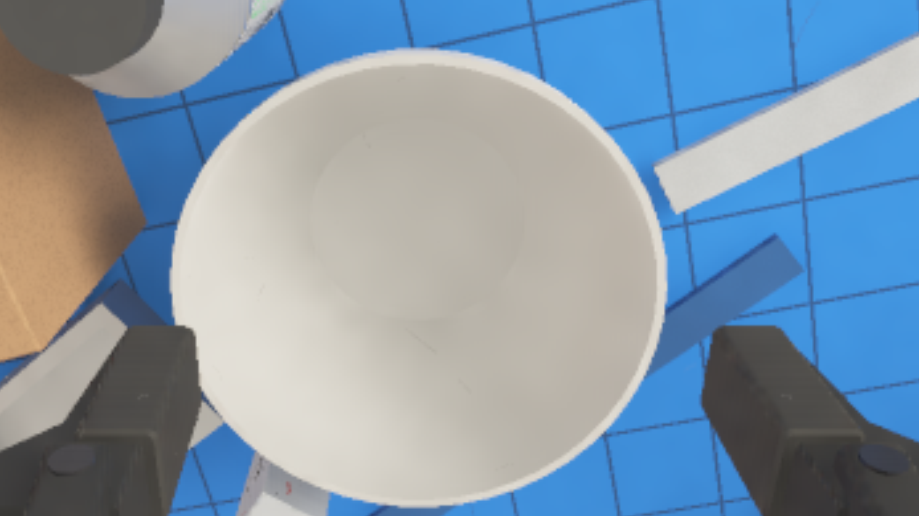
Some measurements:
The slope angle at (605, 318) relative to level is 71°.
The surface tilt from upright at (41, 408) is 90°.
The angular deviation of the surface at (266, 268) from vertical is 35°.
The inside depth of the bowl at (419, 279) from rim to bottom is 0.064 meters.
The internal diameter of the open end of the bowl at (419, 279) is 0.130 meters.
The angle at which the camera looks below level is 68°.
